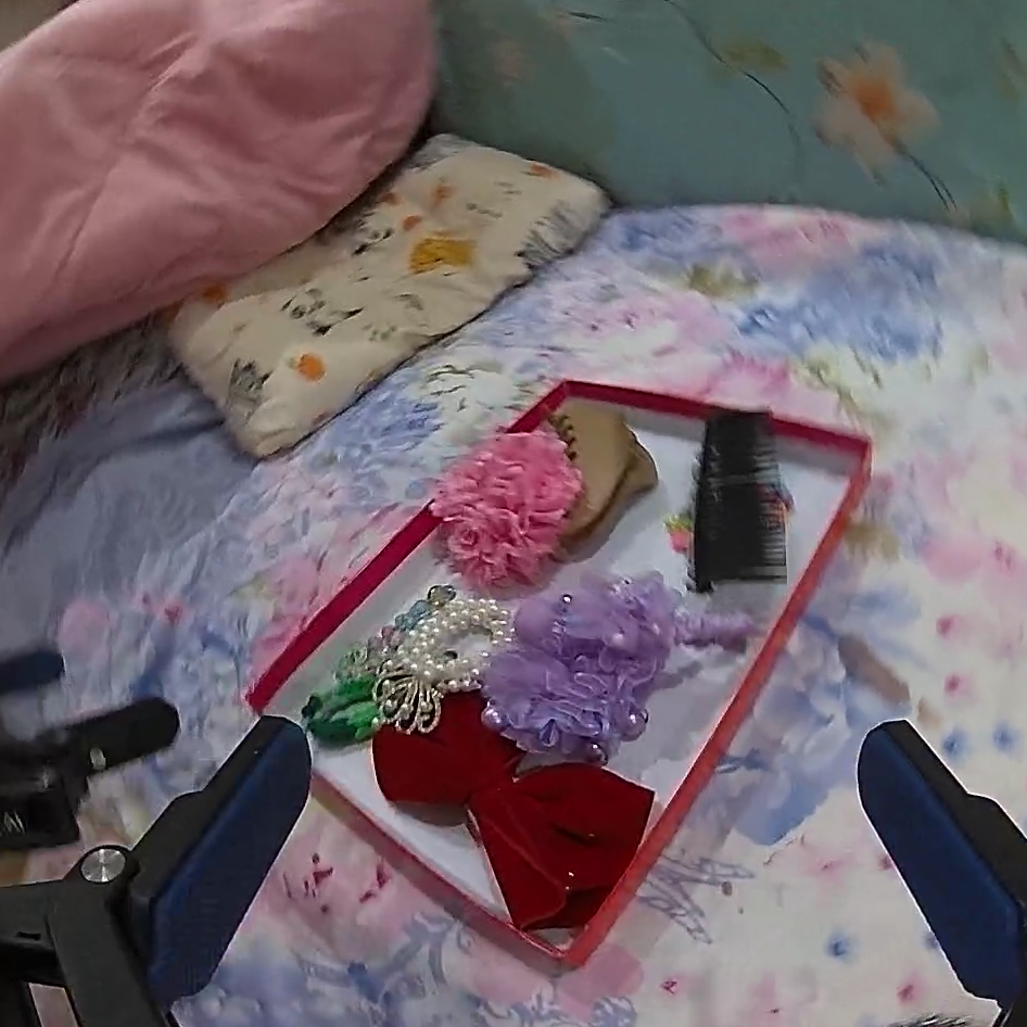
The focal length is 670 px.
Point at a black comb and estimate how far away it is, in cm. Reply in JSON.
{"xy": [740, 508], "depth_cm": 33.4}
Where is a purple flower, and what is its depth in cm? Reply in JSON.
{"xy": [588, 671], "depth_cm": 27.0}
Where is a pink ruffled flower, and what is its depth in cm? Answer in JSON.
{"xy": [507, 519], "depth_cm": 34.2}
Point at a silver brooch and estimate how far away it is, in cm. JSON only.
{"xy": [409, 698], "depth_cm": 29.4}
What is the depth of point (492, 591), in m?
0.360
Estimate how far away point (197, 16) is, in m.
0.443
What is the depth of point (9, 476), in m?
0.514
